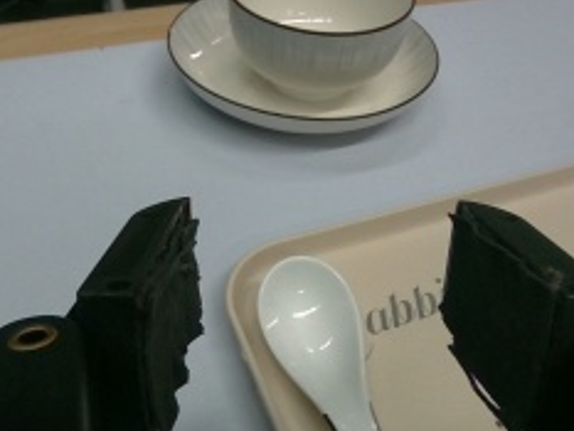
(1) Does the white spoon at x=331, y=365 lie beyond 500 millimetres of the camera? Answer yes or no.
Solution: No
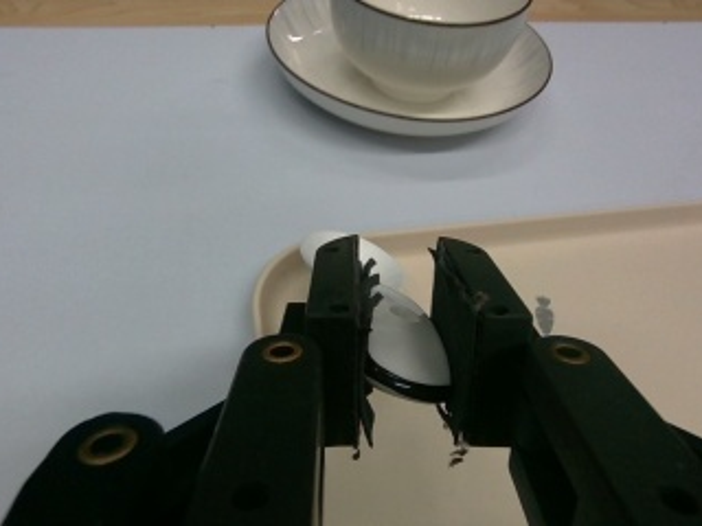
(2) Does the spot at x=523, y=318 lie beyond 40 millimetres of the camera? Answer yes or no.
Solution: Yes
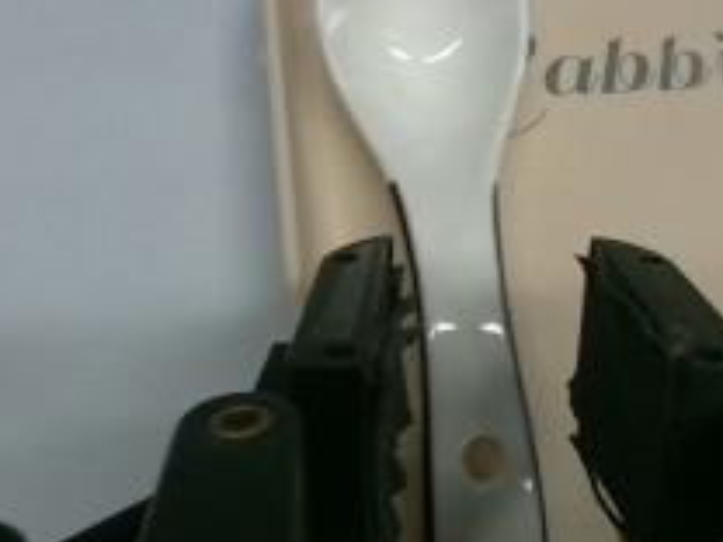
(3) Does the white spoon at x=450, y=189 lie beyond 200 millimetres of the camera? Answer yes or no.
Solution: No
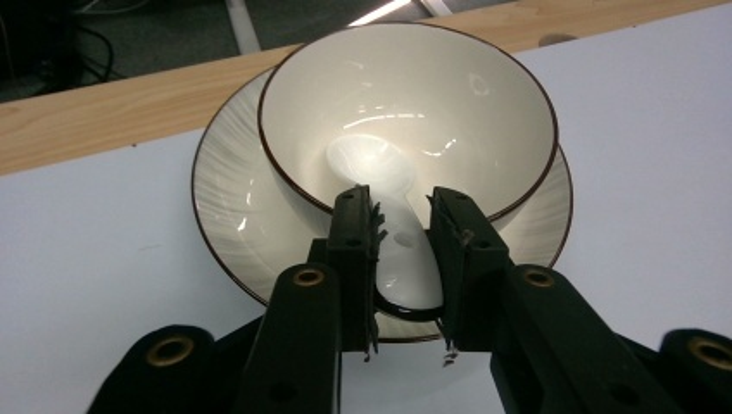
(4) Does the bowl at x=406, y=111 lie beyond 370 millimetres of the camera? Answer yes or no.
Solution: No
